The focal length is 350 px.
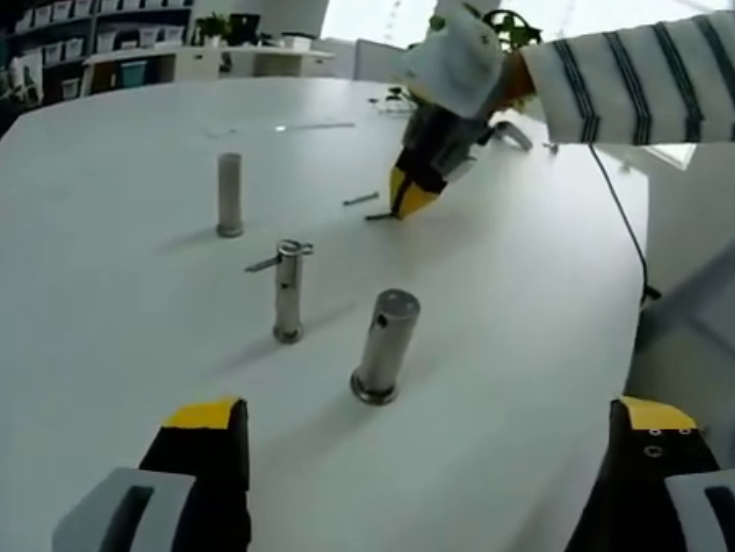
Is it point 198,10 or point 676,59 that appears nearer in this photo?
point 676,59

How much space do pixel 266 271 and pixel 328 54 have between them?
339.0 cm

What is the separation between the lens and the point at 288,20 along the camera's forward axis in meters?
3.94

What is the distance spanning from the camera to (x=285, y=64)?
2.93m

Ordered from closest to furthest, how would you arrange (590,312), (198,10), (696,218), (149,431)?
1. (149,431)
2. (590,312)
3. (696,218)
4. (198,10)

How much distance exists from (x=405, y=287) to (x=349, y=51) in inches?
157.79

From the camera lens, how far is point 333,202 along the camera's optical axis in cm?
35.4

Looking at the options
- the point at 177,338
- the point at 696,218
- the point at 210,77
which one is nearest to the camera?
the point at 177,338

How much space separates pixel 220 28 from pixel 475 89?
130.58 inches

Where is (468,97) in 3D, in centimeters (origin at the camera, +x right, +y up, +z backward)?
(7.1, 13.0, -22.2)

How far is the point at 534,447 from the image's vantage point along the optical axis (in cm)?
16.6

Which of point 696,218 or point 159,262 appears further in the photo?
point 696,218

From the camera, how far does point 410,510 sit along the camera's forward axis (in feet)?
0.44

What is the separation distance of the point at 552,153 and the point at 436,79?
0.91 m

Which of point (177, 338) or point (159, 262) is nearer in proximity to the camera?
point (177, 338)

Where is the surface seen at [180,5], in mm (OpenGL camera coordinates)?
(-2720, 3466, -3102)

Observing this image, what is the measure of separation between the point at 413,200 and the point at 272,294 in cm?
16.7

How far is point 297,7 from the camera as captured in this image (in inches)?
147.73

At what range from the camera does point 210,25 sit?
2303 mm

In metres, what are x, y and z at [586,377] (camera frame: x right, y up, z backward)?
(0.158, -0.079, -0.213)

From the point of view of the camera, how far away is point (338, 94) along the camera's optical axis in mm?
894

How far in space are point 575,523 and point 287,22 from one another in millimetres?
5538

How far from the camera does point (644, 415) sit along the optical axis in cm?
7.9
